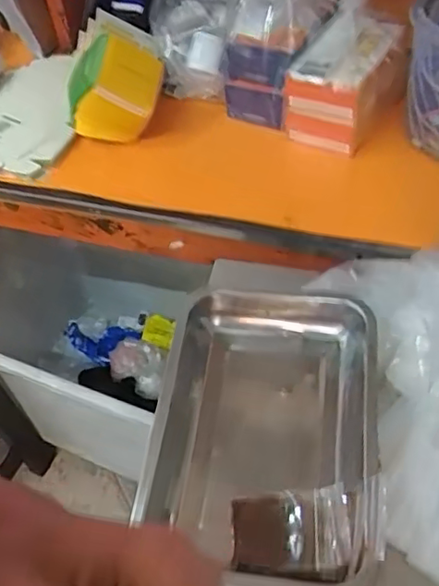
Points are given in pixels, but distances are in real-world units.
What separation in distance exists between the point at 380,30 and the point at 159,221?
0.422 m

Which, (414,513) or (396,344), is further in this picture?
(396,344)

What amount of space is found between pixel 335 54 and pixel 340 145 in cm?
12.6

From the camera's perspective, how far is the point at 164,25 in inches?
40.57

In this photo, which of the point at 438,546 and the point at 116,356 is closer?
the point at 438,546

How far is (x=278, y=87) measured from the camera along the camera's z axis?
90.1cm

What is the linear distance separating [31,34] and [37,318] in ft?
2.645

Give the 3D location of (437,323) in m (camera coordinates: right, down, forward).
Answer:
(0.223, 0.032, 0.595)

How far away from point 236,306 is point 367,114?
0.401 meters

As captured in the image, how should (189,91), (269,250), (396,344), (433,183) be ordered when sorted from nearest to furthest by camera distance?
(396,344) < (269,250) < (433,183) < (189,91)

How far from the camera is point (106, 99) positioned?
894mm

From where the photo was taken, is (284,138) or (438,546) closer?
(438,546)

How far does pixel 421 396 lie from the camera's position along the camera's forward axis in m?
0.568

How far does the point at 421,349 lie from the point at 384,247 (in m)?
0.188

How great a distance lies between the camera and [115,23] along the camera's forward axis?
1.018 m

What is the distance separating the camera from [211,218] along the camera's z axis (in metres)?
0.808

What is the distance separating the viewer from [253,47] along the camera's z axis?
0.886 meters

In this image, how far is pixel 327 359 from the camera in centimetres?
65.4

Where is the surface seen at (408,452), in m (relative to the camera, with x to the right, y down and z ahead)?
(0.174, 0.147, 0.528)

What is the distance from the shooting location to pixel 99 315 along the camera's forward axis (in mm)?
1652

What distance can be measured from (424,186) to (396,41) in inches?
8.61

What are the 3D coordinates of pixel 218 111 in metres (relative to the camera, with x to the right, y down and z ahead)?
(-0.001, -0.309, 1.025)

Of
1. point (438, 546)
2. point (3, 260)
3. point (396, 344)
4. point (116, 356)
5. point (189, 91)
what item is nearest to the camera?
point (438, 546)
